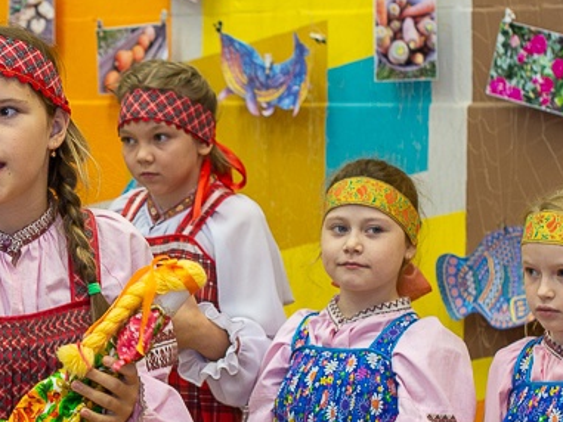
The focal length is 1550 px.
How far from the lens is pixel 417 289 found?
344cm

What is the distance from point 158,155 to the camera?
3536 millimetres

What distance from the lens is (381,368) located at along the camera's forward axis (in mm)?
3248

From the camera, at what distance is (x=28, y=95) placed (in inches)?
96.6

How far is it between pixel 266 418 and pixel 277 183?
117cm

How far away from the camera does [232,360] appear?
11.1 ft

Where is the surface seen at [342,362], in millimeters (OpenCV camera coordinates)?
(127, 318, 3273)

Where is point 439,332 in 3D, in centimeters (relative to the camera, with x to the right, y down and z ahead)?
(33, 25, 327)

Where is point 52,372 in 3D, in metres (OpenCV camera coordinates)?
(-0.36, 0.25, 2.40)

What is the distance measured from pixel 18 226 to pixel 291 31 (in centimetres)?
198

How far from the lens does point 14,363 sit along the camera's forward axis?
2.38 meters

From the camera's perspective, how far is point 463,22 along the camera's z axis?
4146 mm

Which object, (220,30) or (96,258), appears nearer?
(96,258)

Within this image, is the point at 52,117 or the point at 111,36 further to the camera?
the point at 111,36

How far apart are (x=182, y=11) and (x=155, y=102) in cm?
101

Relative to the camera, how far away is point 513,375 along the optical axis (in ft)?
10.7

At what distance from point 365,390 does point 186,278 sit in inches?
37.5

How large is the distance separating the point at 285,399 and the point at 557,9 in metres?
1.35

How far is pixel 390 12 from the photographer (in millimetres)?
4188

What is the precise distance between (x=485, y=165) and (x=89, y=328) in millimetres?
1891
